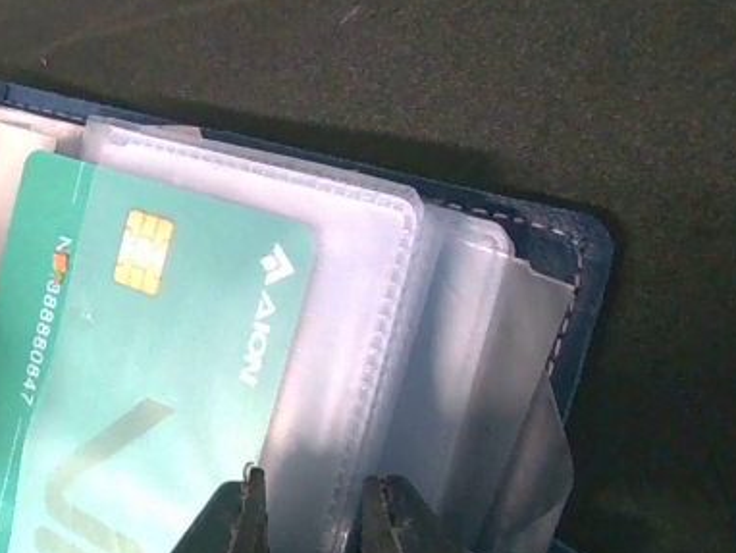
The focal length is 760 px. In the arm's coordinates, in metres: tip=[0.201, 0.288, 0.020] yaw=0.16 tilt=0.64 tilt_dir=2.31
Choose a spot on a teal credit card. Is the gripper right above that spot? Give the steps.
Teal credit card: at (143, 316)
Going straight down, the gripper lands at: (314, 519)
Offset right in the picture ~ -0.027 m
Offset up in the picture ~ 0.026 m
Picture right, in the arm's axes = (cos(yaw), sin(yaw)) = (cos(0.16), sin(0.16)) = (0.987, 0.159)
Picture up, in the arm's axes = (-sin(yaw), cos(yaw)) = (-0.159, 0.987)
Move = offset right * picture right + offset up * picture up = -0.027 * (0.987, 0.159) + 0.026 * (-0.159, 0.987) = (-0.031, 0.021) m
Target = tip + move = (0.201, 0.288) + (-0.031, 0.021) = (0.170, 0.309) m
Distance to move = sqrt((-0.031)**2 + 0.021**2) = 0.037 m
Lined up (within 0.02 m)? 0.037 >= 0.02, so no
